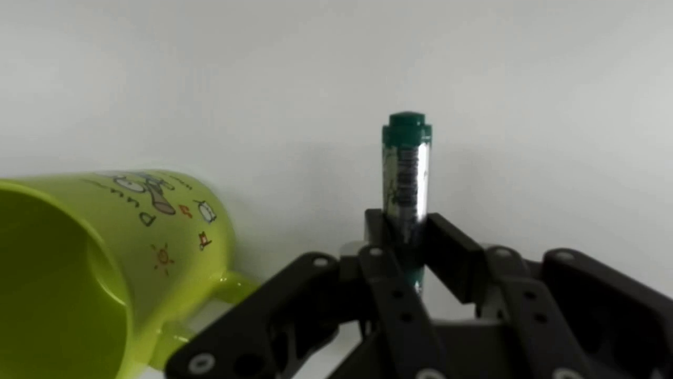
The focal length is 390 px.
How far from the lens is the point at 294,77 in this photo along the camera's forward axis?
202 millimetres

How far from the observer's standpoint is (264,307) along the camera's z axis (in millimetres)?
99

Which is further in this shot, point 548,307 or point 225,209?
point 225,209

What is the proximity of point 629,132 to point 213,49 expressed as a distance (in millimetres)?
217

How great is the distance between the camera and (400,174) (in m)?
0.15

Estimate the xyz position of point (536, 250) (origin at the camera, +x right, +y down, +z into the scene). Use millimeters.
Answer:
(104, 31, 204)

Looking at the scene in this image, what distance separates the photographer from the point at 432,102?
0.652 feet

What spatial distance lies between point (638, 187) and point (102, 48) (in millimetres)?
289

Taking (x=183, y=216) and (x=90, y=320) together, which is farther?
(x=90, y=320)

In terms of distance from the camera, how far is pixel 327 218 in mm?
208

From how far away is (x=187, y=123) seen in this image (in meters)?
0.21

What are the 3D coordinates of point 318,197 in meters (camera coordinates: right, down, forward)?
(-0.010, 0.003, 0.207)

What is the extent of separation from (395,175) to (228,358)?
0.09 metres

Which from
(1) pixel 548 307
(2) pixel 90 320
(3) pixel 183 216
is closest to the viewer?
(1) pixel 548 307

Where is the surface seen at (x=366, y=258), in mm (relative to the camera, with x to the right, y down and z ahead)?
(9, 22, 125)

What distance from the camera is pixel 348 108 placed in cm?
20.2

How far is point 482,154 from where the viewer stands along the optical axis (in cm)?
20.0

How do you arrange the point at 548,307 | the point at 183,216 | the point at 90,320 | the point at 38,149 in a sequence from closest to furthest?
the point at 548,307
the point at 183,216
the point at 90,320
the point at 38,149

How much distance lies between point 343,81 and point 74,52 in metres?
0.14

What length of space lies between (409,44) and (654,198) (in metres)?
0.15

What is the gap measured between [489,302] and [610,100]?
157 millimetres

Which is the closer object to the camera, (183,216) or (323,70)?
(183,216)

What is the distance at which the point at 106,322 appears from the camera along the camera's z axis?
191mm
